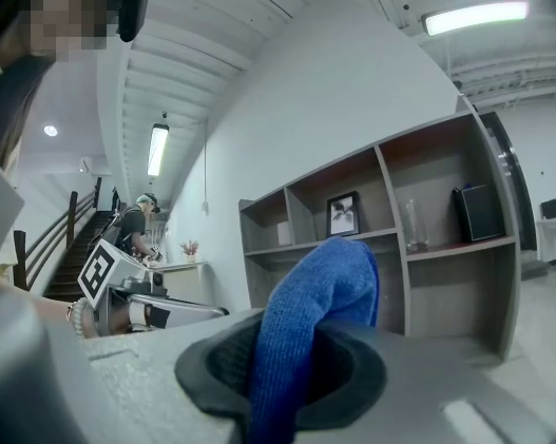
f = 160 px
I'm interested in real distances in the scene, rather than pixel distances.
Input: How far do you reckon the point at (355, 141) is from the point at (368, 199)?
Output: 239 millimetres.
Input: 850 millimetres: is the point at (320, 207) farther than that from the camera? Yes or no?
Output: No.
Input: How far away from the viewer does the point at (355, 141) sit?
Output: 529 millimetres.
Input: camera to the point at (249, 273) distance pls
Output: 720 millimetres.
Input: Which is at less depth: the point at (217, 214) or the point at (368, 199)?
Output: The point at (368, 199).
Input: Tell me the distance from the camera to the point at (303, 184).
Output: 542 millimetres.
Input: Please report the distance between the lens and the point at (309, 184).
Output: 548 millimetres.
